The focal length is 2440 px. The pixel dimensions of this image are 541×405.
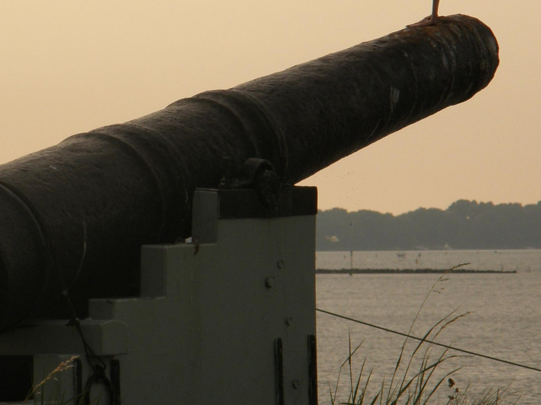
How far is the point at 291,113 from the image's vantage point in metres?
11.6

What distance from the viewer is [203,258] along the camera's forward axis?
10.0 meters

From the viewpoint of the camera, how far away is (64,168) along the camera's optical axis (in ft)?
32.0

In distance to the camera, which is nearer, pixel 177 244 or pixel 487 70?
pixel 177 244

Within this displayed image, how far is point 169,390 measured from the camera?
31.8ft

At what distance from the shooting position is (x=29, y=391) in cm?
922

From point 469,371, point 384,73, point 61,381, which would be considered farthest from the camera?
point 469,371

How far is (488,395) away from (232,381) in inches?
120

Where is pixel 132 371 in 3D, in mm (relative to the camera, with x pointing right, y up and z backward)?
(-528, -651, -9361)

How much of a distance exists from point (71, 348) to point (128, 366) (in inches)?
10.7

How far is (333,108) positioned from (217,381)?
2.29m

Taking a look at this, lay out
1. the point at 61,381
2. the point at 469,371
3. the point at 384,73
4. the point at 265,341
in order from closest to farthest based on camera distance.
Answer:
the point at 61,381
the point at 265,341
the point at 384,73
the point at 469,371

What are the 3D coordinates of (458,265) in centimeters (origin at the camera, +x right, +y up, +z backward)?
(74, -25, -965)

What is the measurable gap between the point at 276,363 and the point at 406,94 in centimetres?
255

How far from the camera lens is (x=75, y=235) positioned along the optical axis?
9376 mm

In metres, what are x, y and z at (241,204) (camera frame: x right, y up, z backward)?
(-0.12, -0.01, -10.36)

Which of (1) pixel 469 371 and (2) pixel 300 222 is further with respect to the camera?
(1) pixel 469 371

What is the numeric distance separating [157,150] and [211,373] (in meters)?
1.01

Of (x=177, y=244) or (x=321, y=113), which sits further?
(x=321, y=113)

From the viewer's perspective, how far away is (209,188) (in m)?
10.5

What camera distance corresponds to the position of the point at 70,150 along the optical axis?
33.4 feet

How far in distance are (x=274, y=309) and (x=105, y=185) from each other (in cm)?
117

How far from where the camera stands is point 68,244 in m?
9.29
